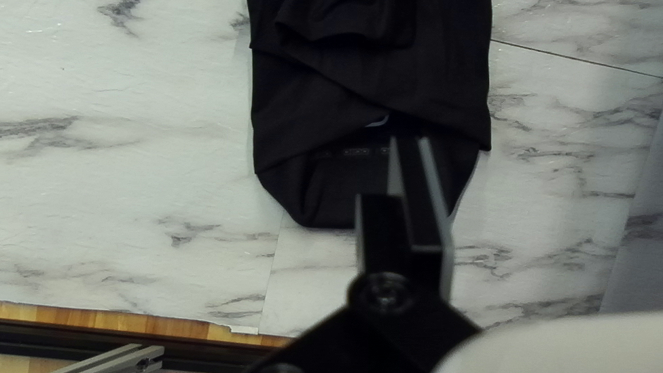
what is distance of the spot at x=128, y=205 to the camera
From the lens, the spot at x=128, y=205 is about 55.2 cm away.
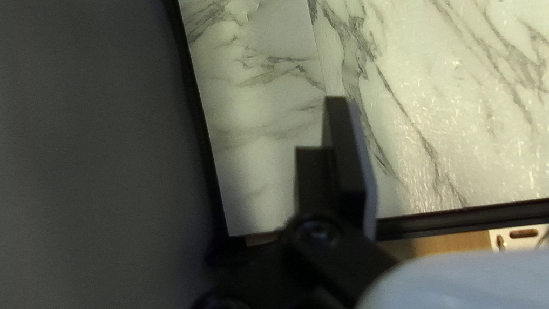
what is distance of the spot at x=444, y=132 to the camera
From the lens, the spot at x=444, y=132 is about 62.8 cm away.
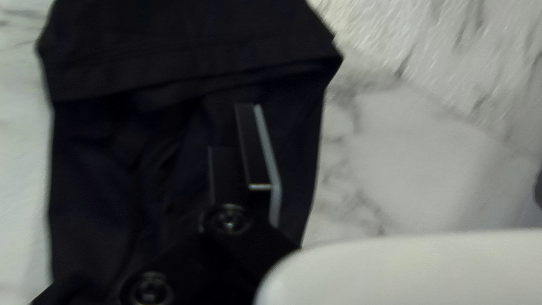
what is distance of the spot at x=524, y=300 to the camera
From the lens, the spot at x=524, y=300 is about 7.7 cm away.
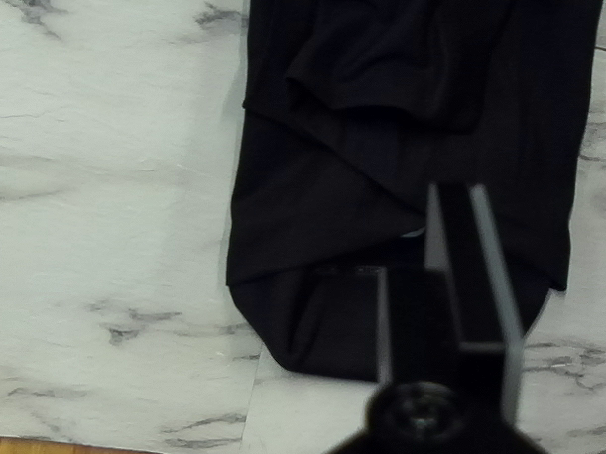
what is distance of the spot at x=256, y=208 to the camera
From the lens, the spot at x=256, y=208 is about 55.0 cm away.
